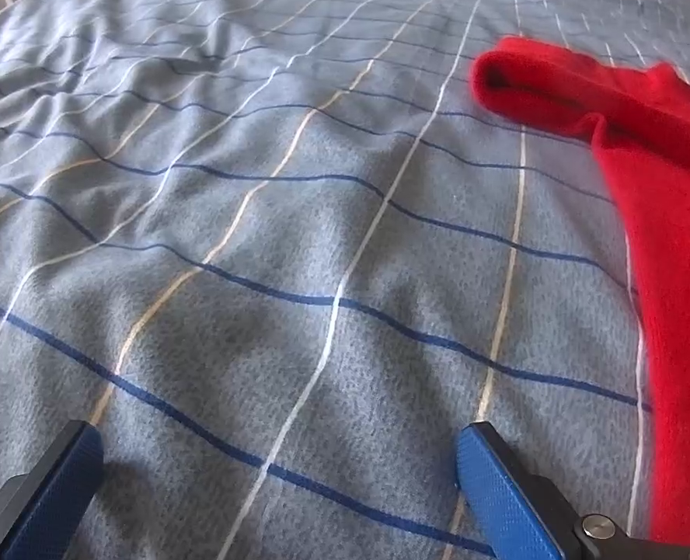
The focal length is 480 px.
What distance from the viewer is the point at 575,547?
0.066 meters

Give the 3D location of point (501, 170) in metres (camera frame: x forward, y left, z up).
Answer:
(0.195, -0.068, 0.047)

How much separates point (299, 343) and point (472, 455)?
5.6cm

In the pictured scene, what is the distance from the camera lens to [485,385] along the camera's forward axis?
120 millimetres

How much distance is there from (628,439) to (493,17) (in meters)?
0.435

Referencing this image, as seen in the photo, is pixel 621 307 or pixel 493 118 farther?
pixel 493 118

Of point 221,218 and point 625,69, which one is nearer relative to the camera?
point 221,218

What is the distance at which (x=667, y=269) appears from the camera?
0.482ft

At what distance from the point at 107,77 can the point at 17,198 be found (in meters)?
0.142

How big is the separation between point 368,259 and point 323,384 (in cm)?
4.3

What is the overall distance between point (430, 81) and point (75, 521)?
0.269 metres

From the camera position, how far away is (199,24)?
0.343 meters

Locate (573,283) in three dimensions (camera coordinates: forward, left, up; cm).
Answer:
(14.8, -7.7, -0.1)

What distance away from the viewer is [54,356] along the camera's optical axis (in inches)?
4.50

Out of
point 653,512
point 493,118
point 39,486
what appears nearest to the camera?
point 39,486

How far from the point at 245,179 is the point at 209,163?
22mm

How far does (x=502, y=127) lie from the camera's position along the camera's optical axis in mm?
227

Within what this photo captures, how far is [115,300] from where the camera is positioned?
12.7 cm

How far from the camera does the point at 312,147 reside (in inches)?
7.46

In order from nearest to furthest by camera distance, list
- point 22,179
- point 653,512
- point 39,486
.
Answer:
point 39,486 < point 653,512 < point 22,179

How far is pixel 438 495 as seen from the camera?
4.04 inches

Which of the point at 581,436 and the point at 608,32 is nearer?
the point at 581,436

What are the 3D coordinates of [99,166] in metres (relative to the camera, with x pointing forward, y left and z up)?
(0.195, 0.111, 0.053)
